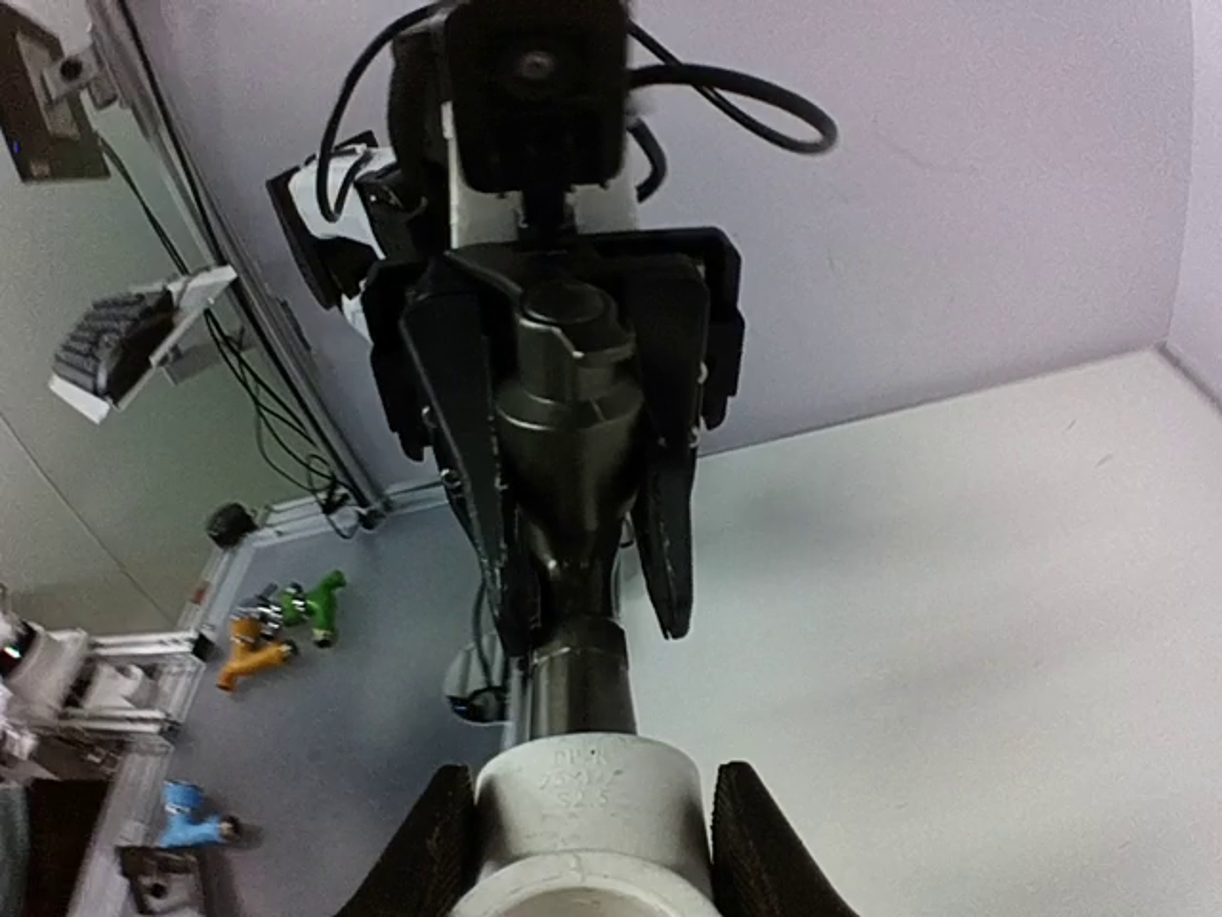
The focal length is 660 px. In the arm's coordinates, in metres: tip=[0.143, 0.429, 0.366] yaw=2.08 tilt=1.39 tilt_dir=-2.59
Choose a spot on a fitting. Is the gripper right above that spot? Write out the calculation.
Fitting: pixel (583, 812)
Where the gripper would land: (611, 789)
Offset right in the image ≈ -0.002 m
Offset up in the image ≈ -0.009 m
Image right, in the arm's axes = (cos(yaw), sin(yaw)) = (cos(2.08), sin(2.08)) = (-0.487, 0.873)
Image up, in the arm's axes = (-sin(yaw), cos(yaw)) = (-0.873, -0.487)
Move = offset right × image right + offset up × image up = -0.002 × (-0.487, 0.873) + (-0.009) × (-0.873, -0.487) = (0.009, 0.003) m
Goal = tip + move = (0.143, 0.429) + (0.009, 0.003) = (0.152, 0.432) m
Distance to move = √(0.009² + 0.003²) = 0.009 m
Lined up (within 0.02 m)? 0.009 < 0.02, so yes
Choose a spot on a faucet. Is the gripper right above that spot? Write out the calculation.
Faucet: pixel (573, 430)
Where the gripper would land: (611, 789)
Offset right in the image ≈ 0.000 m
Offset up in the image ≈ 0.051 m
Image right, in the arm's axes = (cos(yaw), sin(yaw)) = (cos(2.08), sin(2.08)) = (-0.487, 0.873)
Image up, in the arm's axes = (-sin(yaw), cos(yaw)) = (-0.873, -0.487)
Move = offset right × image right + offset up × image up = 0.000 × (-0.487, 0.873) + 0.051 × (-0.873, -0.487) = (-0.045, -0.025) m
Goal = tip + move = (0.143, 0.429) + (-0.045, -0.025) = (0.098, 0.404) m
Distance to move = √((-0.045)² + (-0.025)²) = 0.051 m
Lined up (within 0.02 m)? 0.051 ≥ 0.02, so no
